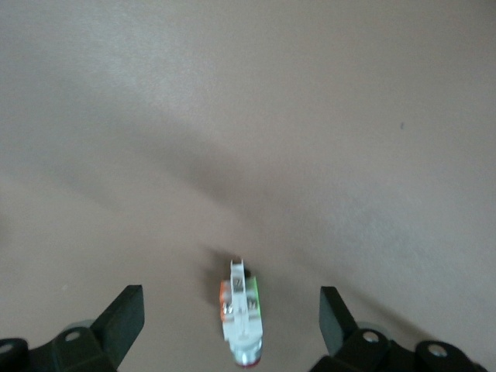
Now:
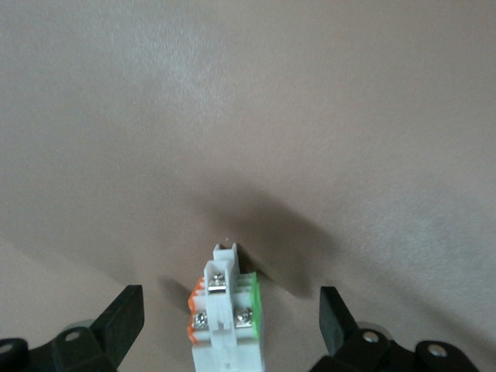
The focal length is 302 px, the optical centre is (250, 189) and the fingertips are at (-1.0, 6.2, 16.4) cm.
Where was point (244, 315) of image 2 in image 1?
[253, 303]
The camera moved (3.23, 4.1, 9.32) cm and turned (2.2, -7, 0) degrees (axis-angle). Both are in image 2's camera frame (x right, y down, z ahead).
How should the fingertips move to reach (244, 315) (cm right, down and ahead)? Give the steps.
Match in image 1: (253, 303)
Lens distortion: small
With the camera's turn undone = (253, 303) rotated by (-2.2, 7, 0) degrees = (290, 318)
Parallax in x = 290 − 244 = 46 px
Pixels from centre = 290 − 250 = 40 px
Depth = (focal length × move right − pixels from centre × move ahead) ÷ parallax = (302 × 3.23 − 40 × 9.32) ÷ 46 = (975.46 − 372.8) ÷ 46 = 602.66 ÷ 46 = 13.1 cm
Right of the camera = (x − centre x) × depth ÷ focal length = (244 − 250) × 13.1 ÷ 302 = -0.3 cm
Down from the camera = (y − centre y) × depth ÷ focal length = (315 − 189) × 13.1 ÷ 302 = 5.5 cm
From the fingertips = (right, down, depth) − fingertips = (-0.3, 5.5, 13.1) − (-1.0, 6.2, 16.4) = (0.7, -0.7, -3.3) cm
Between the fingers? maybe
